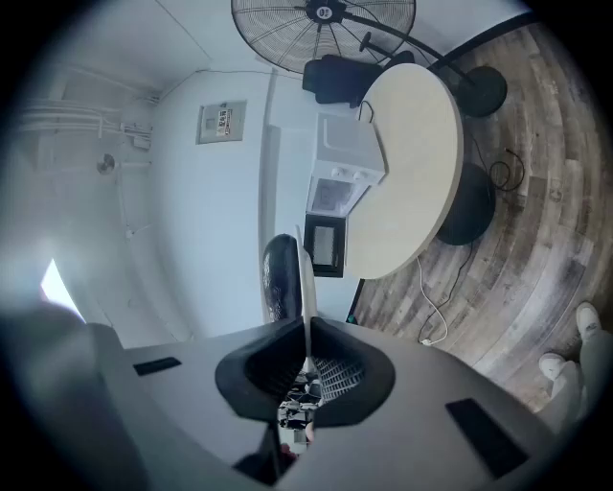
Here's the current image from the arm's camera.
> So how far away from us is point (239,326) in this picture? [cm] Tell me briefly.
Around 217.1 cm.
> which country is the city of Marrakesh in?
Morocco
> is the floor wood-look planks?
Yes, the floor has a wood-plank look.
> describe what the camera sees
A fisheye gripper view of a room with a white microwave on a pale rounded table, a large fan, a wood-look floor, and a dark glossy elongated object by the gripper jaws.
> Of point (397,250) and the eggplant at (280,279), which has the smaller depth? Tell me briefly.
The eggplant at (280,279), I think.
